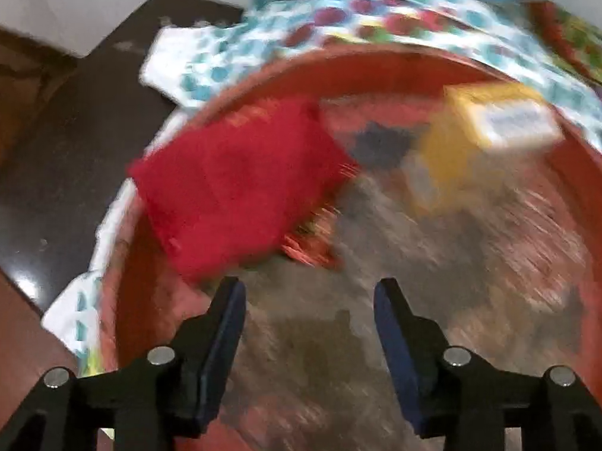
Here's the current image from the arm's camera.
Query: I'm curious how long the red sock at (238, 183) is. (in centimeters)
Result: About 10.1 centimeters
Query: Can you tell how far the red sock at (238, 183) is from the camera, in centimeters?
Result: About 16.4 centimeters
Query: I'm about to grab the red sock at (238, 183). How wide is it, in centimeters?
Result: About 6.6 centimeters
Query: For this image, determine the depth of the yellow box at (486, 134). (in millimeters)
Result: About 132 millimeters
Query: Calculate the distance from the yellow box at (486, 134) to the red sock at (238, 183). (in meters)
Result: About 0.109 meters
